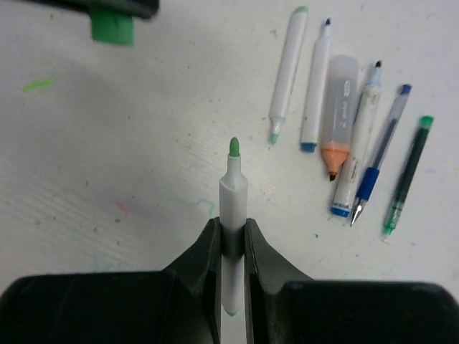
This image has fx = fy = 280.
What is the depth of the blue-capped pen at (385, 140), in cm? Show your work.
Actual size ≈ 13.8 cm
Edge pixels: (351, 225), (408, 83)
Size in the image = sqrt((408 - 351)^2 + (225 - 83)^2) = 153 px
Distance from the camera = focal length * actual size / size in the image = 280 * 13.8 / 153 = 25.3 cm
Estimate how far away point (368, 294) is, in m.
0.039
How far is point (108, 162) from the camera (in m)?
0.197
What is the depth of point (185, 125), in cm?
20.9
